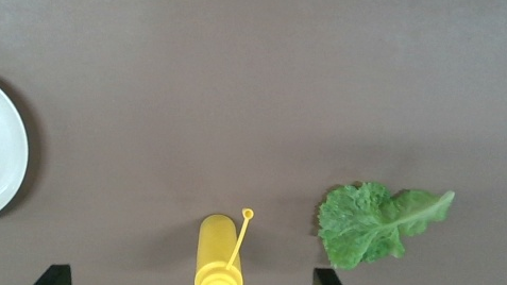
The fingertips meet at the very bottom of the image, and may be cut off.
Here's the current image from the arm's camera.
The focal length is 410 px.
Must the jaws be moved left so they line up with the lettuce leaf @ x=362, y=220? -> No
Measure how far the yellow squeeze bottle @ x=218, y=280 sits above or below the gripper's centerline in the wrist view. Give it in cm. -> 11.4 down
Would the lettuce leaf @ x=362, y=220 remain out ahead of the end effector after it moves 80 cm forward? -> No
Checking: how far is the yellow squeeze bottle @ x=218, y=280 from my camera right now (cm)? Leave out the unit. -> 39.5
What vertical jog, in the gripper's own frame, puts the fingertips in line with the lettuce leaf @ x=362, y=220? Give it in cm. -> 10.2 down
